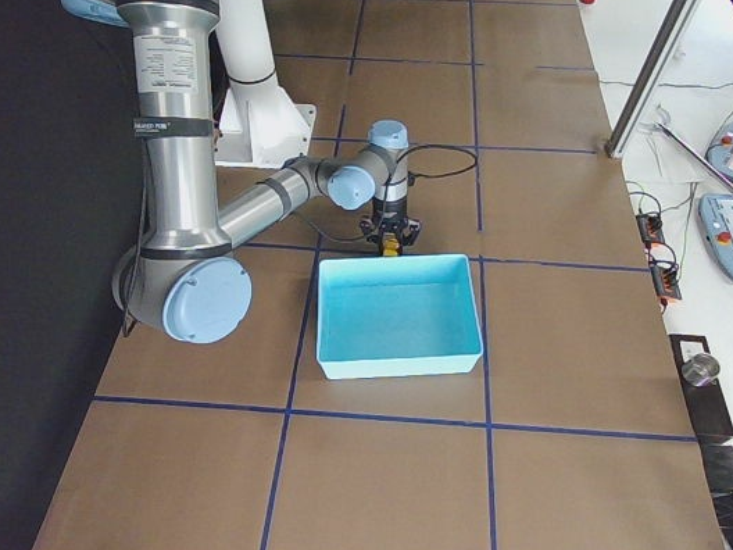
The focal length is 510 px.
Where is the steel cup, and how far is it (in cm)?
(700, 370), 108.6 cm
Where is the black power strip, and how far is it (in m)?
(664, 275), 1.285 m
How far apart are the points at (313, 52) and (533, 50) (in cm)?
75.2
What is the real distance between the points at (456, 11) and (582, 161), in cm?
83.6
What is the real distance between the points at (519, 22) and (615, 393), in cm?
140.0
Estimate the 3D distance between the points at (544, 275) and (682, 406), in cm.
38.7
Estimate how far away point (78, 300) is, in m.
1.119
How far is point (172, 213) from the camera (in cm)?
63.2
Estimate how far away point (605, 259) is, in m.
1.240
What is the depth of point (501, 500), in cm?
92.9
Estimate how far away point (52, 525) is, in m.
0.908
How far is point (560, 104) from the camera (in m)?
1.579
